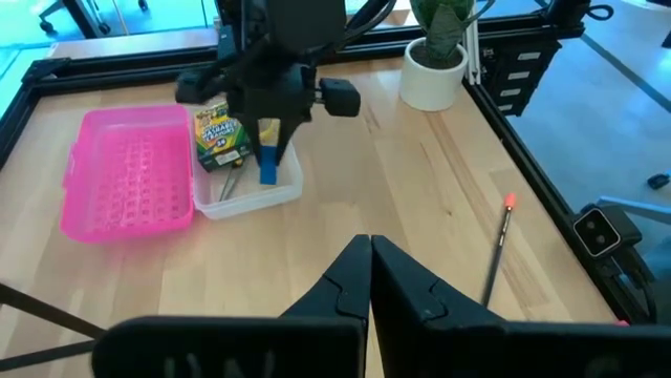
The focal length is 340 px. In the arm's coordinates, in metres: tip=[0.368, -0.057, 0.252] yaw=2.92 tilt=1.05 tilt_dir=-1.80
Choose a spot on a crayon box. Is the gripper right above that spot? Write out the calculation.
Crayon box: at (218, 137)
Where the gripper would land: below the image
Gap right in the image ≈ -0.174 m
Gap up in the image ≈ 0.298 m
Image right, in the arm's axes = (cos(yaw), sin(yaw)) = (cos(2.92), sin(2.92)) = (-0.976, 0.220)
Image up, in the arm's axes = (-sin(yaw), cos(yaw)) = (-0.220, -0.976)
Move = gap right * image right + gap up * image up = -0.174 * (-0.976, 0.220) + 0.298 * (-0.220, -0.976) = (0.104, -0.329) m
Goal = tip + move = (0.368, -0.057) + (0.104, -0.329) = (0.472, -0.386) m
Length of the move = sqrt(0.104^2 + (-0.329)^2) = 0.345 m
Lined up (within 0.02 m)? 0.345 >= 0.02, so no
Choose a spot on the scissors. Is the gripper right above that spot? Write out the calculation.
Scissors: at (228, 184)
Where the gripper would land: below the image
Gap right in the image ≈ -0.159 m
Gap up in the image ≈ 0.246 m
Image right, in the arm's axes = (cos(yaw), sin(yaw)) = (cos(2.92), sin(2.92)) = (-0.976, 0.220)
Image up, in the arm's axes = (-sin(yaw), cos(yaw)) = (-0.220, -0.976)
Move = gap right * image right + gap up * image up = -0.159 * (-0.976, 0.220) + 0.246 * (-0.220, -0.976) = (0.101, -0.275) m
Goal = tip + move = (0.368, -0.057) + (0.101, -0.275) = (0.469, -0.332) m
Length of the move = sqrt(0.101^2 + (-0.275)^2) = 0.293 m
Lined up (within 0.02 m)? 0.293 >= 0.02, so no
